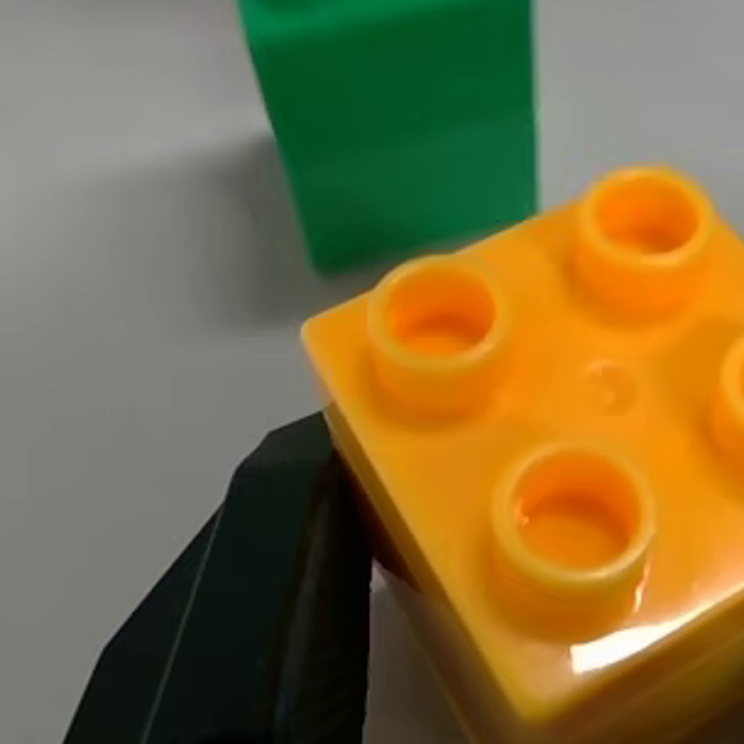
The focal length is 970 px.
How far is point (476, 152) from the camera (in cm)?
11.6
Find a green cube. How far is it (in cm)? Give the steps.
Location: (387, 37)
Opposite edges: (256, 68), (529, 0)
Size in pixels = √((529 - 256)² + (68 - 0)²) = 281 px
Physical size ≈ 2.9 cm
Distance = focal length · physical size / size in pixels = 970 · 2.9 / 281 = 10.0 cm
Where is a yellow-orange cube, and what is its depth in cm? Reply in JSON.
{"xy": [622, 476], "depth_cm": 6.5}
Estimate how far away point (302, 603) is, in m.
0.07
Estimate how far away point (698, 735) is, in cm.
8.7
